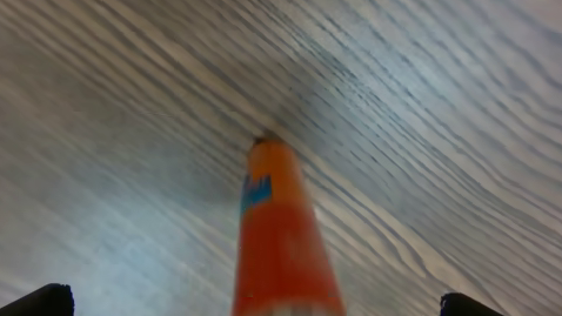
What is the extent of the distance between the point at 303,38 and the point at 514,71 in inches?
3.94

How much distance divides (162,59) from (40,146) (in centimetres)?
7.8

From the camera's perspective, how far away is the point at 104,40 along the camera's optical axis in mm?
171

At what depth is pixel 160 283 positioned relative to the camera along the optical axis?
0.693ft

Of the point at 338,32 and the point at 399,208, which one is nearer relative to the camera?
the point at 338,32

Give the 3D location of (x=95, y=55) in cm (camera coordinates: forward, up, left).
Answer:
(17.3, 4.8, 8.6)

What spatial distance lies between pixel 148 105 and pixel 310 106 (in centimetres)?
7.8

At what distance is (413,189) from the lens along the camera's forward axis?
20.2cm

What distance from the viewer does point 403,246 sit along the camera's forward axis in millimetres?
212

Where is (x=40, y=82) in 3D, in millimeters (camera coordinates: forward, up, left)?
(175, 36, 115)

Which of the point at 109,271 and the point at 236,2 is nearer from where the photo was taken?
the point at 236,2

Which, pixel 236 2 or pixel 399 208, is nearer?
pixel 236 2

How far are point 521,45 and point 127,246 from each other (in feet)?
0.719

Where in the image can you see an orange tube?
(274, 229)

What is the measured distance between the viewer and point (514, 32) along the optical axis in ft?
0.595

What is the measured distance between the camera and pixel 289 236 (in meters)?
0.112

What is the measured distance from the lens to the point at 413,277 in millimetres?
218

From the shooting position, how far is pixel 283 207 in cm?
12.7
